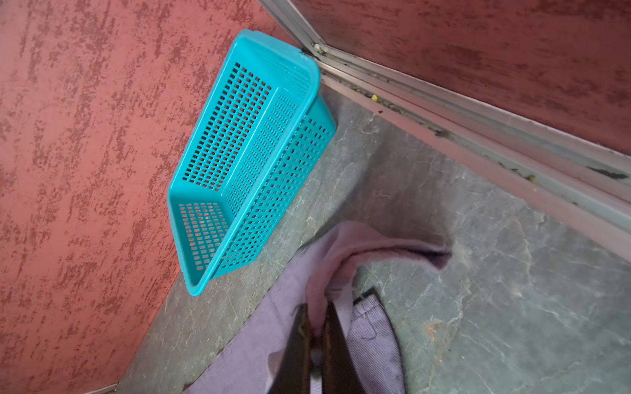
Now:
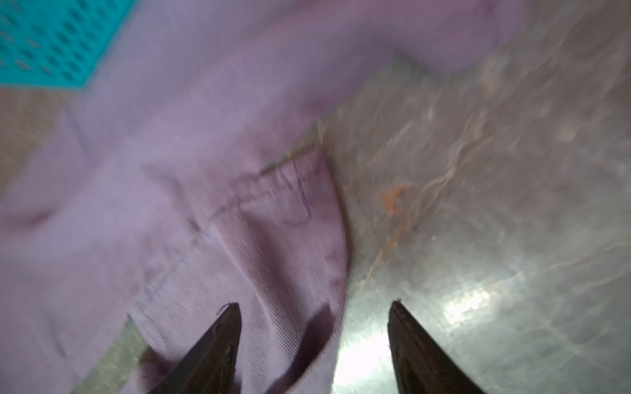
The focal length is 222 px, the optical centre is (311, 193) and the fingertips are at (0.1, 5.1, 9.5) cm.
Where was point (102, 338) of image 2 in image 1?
out of view
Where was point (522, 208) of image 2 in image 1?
[509, 338]
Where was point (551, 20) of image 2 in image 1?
[486, 231]
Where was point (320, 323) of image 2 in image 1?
out of view
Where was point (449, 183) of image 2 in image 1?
[461, 320]
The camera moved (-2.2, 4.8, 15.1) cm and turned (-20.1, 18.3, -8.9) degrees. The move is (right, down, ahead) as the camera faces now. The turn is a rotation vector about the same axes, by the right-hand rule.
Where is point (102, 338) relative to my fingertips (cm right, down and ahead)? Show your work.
Match in image 1: out of view, so can't triangulate
Estimated depth ≈ 21.8 cm
Right of the camera ≈ -20.6 cm
Down from the camera ≈ 13.4 cm
Offset = (right, down, depth) − fingertips = (-20.6, 13.4, 21.8) − (0.1, 5.1, 9.5) = (-20.7, 8.3, 12.3) cm
Between the fingers? no
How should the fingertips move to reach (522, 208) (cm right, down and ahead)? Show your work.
Match in image 1: (509, 338)
Lens distortion: small
With the camera's turn undone = (509, 338) rotated by (20.1, -18.3, 8.9) degrees = (379, 246)
Shift in x = 379 − 522 = -143 px
Pixels from centre = 379 − 311 = 68 px
Depth = (focal length × move right − pixels from centre × move ahead) / shift = (222 × (-2.2) − 68 × 15.1) / (-143) = (-488.4 − 1026.8) / (-143) = -1515.2 / (-143) = 10.6 cm
Right of the camera = (x − centre x) × depth / focal length = (522 − 311) × 10.6 / 222 = 10.1 cm
Down from the camera = (y − centre y) × depth / focal length = (208 − 193) × 10.6 / 222 = 0.7 cm
Offset = (right, down, depth) − fingertips = (10.1, 0.7, 10.6) − (0.1, 5.1, 9.5) = (10.0, -4.4, 1.1) cm
Between the fingers? no
